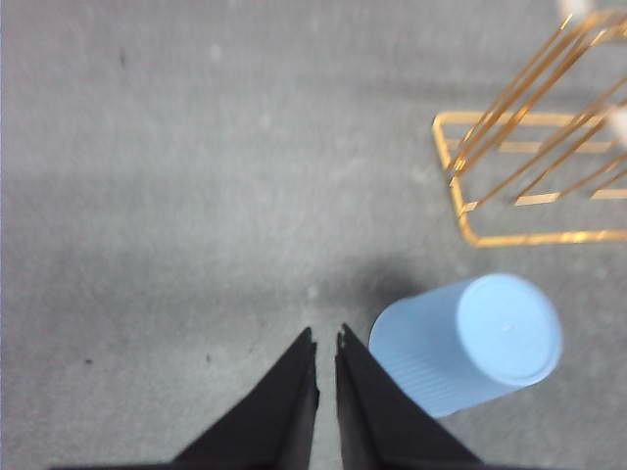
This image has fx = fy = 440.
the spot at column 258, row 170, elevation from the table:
0.0 cm
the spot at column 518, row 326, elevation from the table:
11.1 cm
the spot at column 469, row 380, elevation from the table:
9.7 cm
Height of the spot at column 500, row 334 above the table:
11.1 cm
